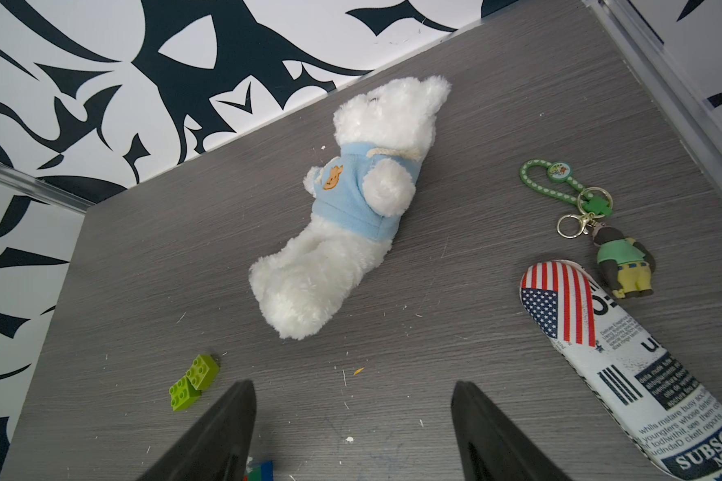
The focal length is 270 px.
**The keychain is the goal: which vertical direction on screen gets the flag-printed pouch there?**
up

**The lime brick seen at x=203, y=371 is the target. Does the flag-printed pouch need to go farther from the camera or closer to it to reach it? Answer with one word.**
farther

**Lateral avoidance of the flag-printed pouch: which direction should the gripper move?**
left

**To put the lime brick seen at x=203, y=371 at the teddy bear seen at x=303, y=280, which way in the frame must it move? Answer with up or down.**
up

